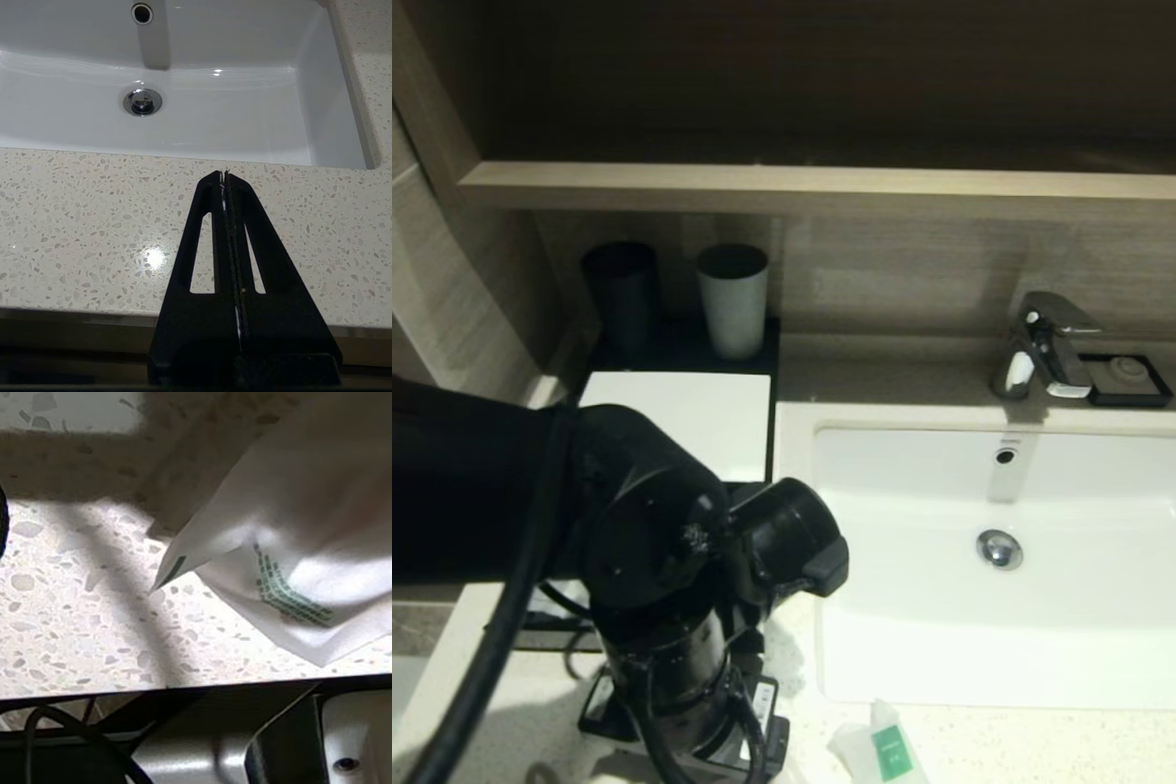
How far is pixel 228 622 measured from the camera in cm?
18.3

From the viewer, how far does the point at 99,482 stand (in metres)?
0.149

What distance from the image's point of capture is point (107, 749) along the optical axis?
12.59 inches

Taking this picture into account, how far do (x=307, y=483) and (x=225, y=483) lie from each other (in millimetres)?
16

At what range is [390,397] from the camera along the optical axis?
0.129 metres

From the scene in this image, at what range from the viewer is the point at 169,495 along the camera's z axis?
15.0cm

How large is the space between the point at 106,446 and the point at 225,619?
5.8 centimetres

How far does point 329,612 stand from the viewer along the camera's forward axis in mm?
166

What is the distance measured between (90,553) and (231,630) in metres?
0.042

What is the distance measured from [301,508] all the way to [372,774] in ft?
0.596

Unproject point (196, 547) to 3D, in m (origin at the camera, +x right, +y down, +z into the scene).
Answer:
(0.000, -0.009, 0.154)

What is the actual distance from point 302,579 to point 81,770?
0.211 meters

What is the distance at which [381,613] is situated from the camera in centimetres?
16.8

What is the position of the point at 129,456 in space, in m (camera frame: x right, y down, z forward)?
(-0.013, -0.025, 0.143)

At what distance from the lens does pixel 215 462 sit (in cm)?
14.3

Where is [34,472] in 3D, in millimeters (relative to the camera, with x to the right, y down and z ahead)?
(-31, -23, 147)

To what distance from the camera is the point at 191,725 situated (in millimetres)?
322

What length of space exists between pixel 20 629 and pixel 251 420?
8.6cm
